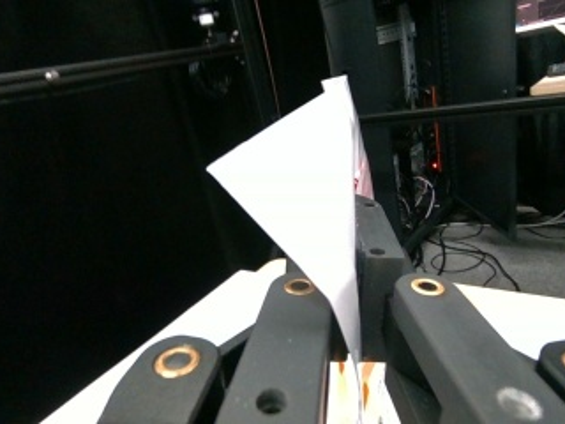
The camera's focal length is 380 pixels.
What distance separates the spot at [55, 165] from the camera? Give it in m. 0.958
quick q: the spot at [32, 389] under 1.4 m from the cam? yep
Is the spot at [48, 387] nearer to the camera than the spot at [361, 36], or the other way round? spot at [48, 387]
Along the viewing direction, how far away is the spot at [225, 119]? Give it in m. 1.366
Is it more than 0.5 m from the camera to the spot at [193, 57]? yep
